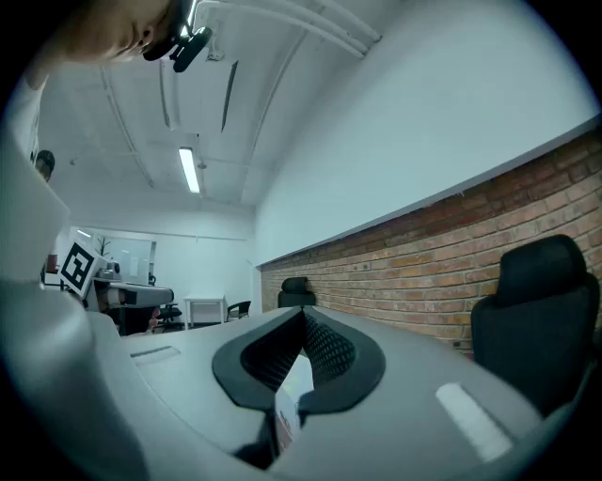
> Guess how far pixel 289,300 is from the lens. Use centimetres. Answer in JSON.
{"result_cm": 144.7}
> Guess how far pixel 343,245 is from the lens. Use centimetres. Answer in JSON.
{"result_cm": 103.0}
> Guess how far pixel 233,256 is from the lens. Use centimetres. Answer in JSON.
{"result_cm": 323.5}
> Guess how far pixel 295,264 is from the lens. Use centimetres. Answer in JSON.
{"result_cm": 170.6}
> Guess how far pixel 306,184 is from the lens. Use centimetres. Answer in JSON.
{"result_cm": 133.0}
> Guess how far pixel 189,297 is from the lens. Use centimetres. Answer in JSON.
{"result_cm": 229.4}
